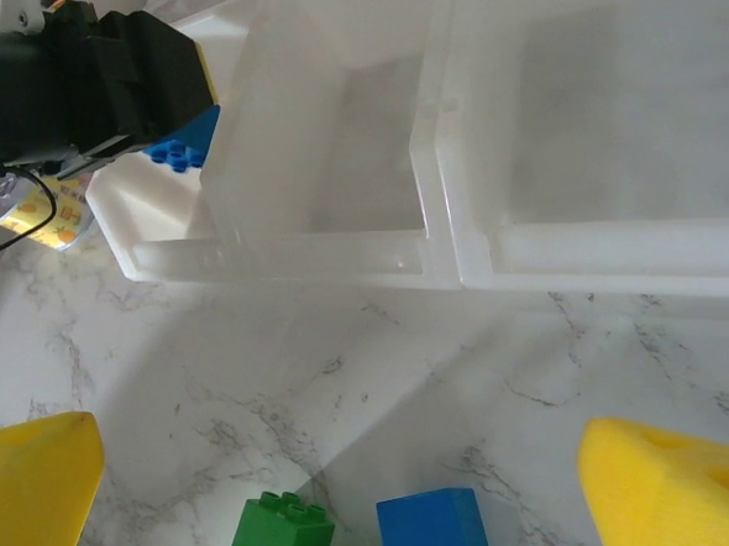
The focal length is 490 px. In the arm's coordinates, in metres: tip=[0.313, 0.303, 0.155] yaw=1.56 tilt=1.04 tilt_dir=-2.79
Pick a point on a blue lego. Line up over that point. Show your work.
Blue lego: pixel (442, 518)
Going straight down, the gripper lands at: (516, 485)
Gap right in the picture ≈ -0.021 m
Gap up in the picture ≈ -0.012 m
Picture right, in the arm's axes = (cos(yaw), sin(yaw)) = (cos(1.56), sin(1.56)) = (0.011, 1.000)
Picture up, in the arm's axes = (-sin(yaw), cos(yaw)) = (-1.000, 0.011)
Move = gap right × picture right + gap up × picture up = -0.021 × (0.011, 1.000) + (-0.012) × (-1.000, 0.011) = (0.012, -0.021) m
New position = tip + move = (0.313, 0.303) + (0.012, -0.021) = (0.325, 0.282) m
Distance to move = √(0.012² + (-0.021)²) = 0.024 m
Lined up before moving (within 0.02 m)? 0.024 ≥ 0.02, so no
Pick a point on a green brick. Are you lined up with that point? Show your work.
Green brick: pixel (276, 520)
Going straight down, the gripper lands at: (516, 485)
Gap right in the picture ≈ -0.097 m
Gap up in the picture ≈ -0.013 m
Picture right, in the arm's axes = (cos(yaw), sin(yaw)) = (cos(1.56), sin(1.56)) = (0.011, 1.000)
Picture up, in the arm's axes = (-sin(yaw), cos(yaw)) = (-1.000, 0.011)
Move = gap right × picture right + gap up × picture up = -0.097 × (0.011, 1.000) + (-0.013) × (-1.000, 0.011) = (0.012, -0.097) m
New position = tip + move = (0.313, 0.303) + (0.012, -0.097) = (0.325, 0.206) m
Distance to move = √(0.012² + (-0.097)²) = 0.098 m
Lined up (within 0.02 m)? 0.098 ≥ 0.02, so no
